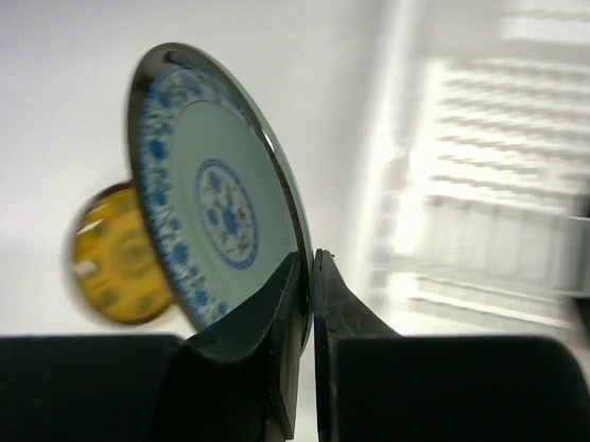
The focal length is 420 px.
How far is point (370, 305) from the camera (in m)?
0.399
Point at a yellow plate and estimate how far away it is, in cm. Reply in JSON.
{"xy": [118, 275], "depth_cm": 43.8}
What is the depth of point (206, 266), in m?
0.208
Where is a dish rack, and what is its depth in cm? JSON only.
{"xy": [519, 91], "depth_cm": 39.2}
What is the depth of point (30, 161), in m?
0.498
